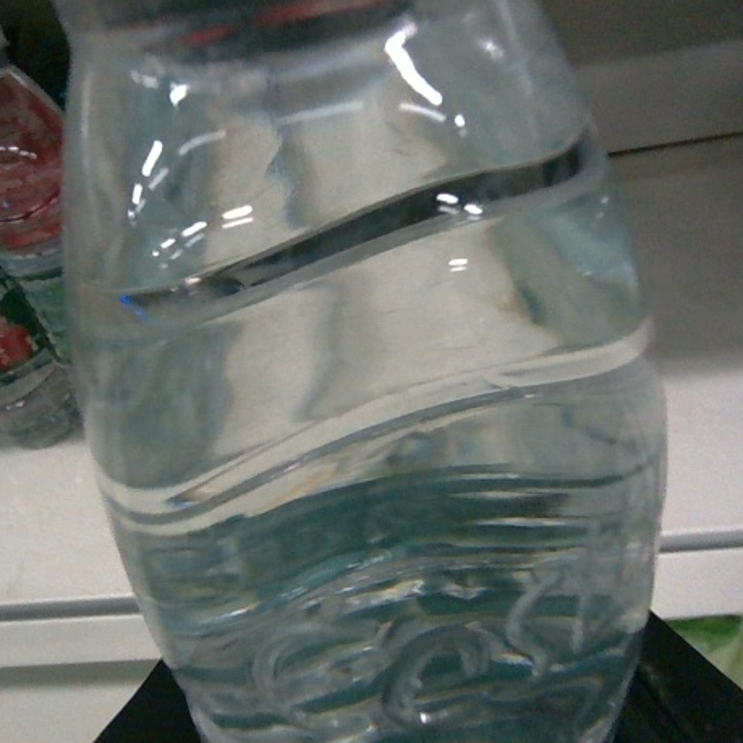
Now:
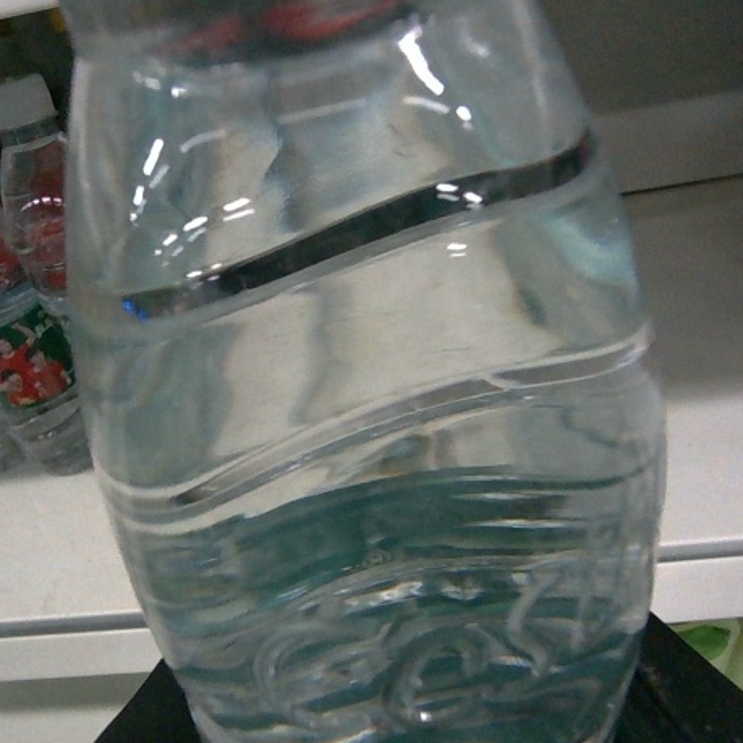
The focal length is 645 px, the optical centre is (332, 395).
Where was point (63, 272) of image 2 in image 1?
[23, 227]
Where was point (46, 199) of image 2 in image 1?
[0, 148]
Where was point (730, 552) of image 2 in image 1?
out of view
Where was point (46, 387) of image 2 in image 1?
[9, 354]
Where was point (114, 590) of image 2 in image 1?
[86, 572]
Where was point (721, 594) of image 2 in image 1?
[739, 582]
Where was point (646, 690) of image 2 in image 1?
on the gripper
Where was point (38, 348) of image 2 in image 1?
out of view
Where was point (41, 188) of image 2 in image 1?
out of view
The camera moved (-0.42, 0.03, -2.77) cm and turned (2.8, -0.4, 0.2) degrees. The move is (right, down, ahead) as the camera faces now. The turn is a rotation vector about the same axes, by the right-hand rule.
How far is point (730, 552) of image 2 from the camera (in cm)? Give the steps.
In image 1: out of view, so can't triangulate
Estimated depth: about 28.8 cm
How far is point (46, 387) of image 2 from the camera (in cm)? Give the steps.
In image 1: (9, 354)
Lens distortion: small
Without the rotation = (9, 354) rotated by (-2.8, 0.4, -0.2) degrees = (15, 387)
Parallax in x = 15 - 46 = -31 px
Pixels from centre = 15 - 332 = -317 px
Depth = (focal length * move right - pixels from centre * move ahead) / parallax = (645 * (-0.42) - (-317) * (-2.77)) / (-31) = (-270.9 - 878.09) / (-31) = -1148.99 / (-31) = 37.1 cm
